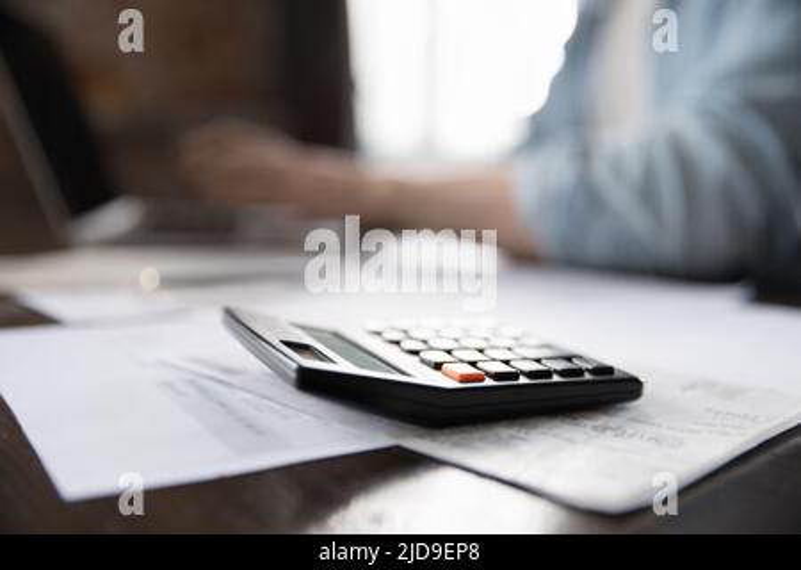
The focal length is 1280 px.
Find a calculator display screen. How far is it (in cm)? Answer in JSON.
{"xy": [351, 351], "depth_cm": 42.9}
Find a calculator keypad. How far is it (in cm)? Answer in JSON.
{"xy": [486, 353], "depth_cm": 42.8}
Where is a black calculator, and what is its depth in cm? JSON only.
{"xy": [435, 369], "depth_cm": 40.8}
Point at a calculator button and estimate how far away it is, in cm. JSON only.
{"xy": [542, 351], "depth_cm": 43.8}
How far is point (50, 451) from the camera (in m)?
0.366
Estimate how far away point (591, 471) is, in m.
0.359
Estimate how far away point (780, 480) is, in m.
0.359
